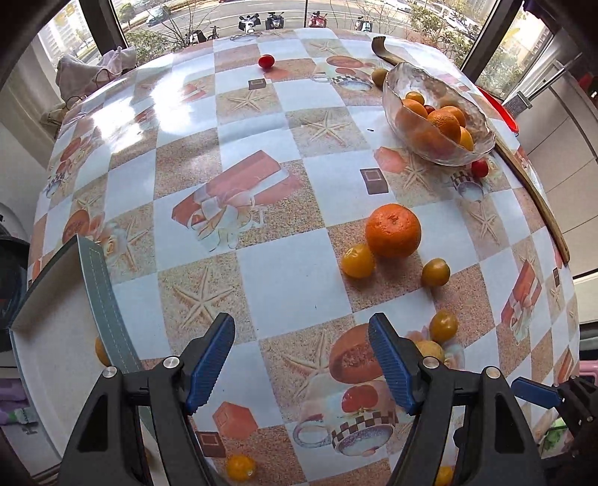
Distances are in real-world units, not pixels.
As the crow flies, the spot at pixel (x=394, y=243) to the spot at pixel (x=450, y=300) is 3 inches.
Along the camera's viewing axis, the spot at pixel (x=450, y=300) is 6 inches out.
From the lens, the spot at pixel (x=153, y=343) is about 5 inches away.
